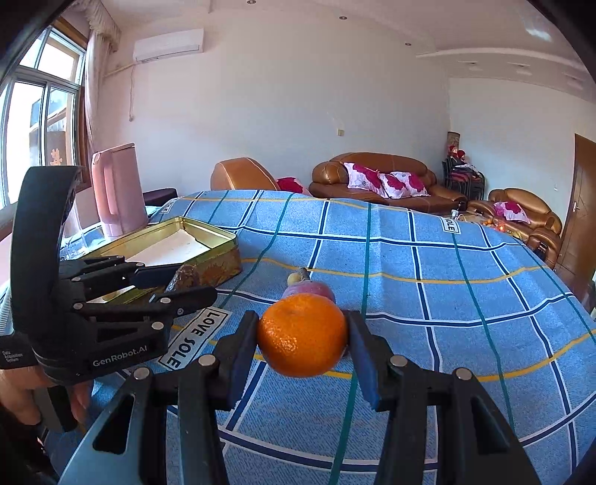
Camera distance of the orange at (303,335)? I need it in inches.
Roughly 3.8 inches.
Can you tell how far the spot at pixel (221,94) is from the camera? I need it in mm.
Maybe 1883 millimeters.
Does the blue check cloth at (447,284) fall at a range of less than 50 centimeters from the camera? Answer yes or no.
Yes.
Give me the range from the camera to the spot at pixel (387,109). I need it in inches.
Roughly 103.3 inches from the viewpoint.
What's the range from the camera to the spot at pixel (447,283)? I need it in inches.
Its depth is about 10.4 inches.
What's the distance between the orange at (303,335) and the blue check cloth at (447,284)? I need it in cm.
26.0 centimeters
